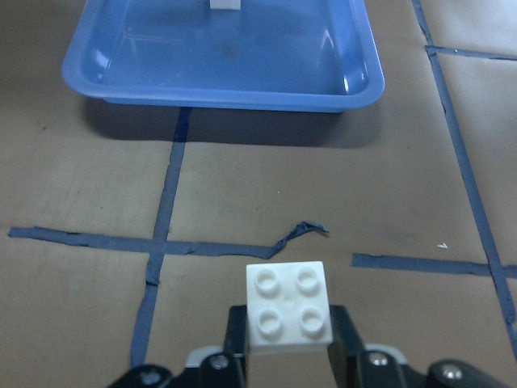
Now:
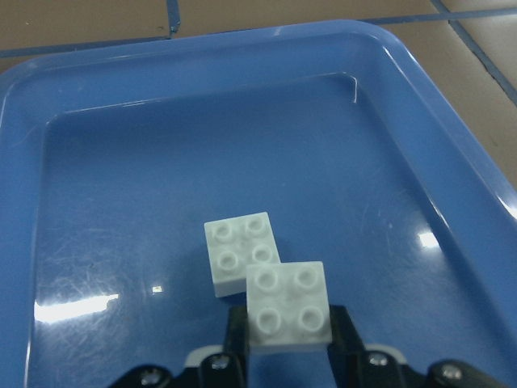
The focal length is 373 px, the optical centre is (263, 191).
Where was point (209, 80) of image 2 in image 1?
out of view
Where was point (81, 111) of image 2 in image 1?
out of view
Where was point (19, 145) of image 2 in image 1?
out of view
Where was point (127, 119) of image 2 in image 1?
out of view
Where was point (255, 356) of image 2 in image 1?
on the gripper
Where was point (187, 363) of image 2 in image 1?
on the gripper
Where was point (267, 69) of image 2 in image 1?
out of view
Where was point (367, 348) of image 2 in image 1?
on the gripper
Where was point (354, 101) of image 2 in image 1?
out of view
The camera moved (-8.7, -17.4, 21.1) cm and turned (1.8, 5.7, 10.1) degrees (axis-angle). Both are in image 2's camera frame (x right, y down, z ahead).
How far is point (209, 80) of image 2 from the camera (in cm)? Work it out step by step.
Same point in image 1: out of view, so can't triangulate
Depth: about 25.9 cm
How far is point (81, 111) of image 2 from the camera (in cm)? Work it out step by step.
Same point in image 1: out of view, so can't triangulate
Depth: about 24.8 cm
